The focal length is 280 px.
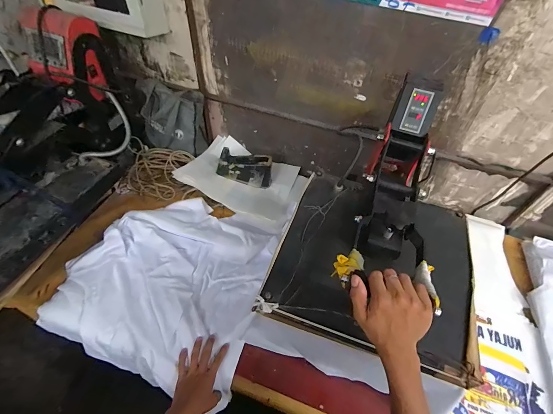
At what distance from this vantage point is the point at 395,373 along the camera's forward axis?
1.190 feet

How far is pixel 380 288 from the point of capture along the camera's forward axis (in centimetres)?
38.3

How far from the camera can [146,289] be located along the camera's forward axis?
767mm

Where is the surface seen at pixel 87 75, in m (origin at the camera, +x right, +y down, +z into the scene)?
(-0.564, -0.394, 0.868)

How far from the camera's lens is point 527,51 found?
647mm

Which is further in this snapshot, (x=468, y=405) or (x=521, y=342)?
(x=521, y=342)

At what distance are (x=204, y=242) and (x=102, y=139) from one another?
51.5cm

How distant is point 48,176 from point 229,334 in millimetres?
709

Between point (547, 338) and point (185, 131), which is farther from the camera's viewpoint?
point (185, 131)

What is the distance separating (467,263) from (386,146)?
0.31 metres

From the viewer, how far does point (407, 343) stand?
0.36 m

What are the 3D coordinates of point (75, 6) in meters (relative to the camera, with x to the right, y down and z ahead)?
(-0.592, -0.594, 0.862)

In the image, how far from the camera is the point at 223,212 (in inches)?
38.73

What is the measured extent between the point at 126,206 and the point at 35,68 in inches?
17.59

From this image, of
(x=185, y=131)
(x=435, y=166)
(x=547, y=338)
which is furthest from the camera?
(x=185, y=131)

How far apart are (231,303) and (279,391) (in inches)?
9.55

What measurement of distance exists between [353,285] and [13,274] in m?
0.78

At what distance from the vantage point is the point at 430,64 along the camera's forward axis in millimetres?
736

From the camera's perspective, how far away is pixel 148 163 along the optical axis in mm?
1076

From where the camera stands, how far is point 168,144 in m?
1.06

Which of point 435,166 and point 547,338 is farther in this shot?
point 435,166

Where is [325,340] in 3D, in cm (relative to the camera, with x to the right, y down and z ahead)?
(12.2, 32.9, 68.2)

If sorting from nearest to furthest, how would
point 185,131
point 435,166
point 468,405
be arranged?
1. point 468,405
2. point 435,166
3. point 185,131
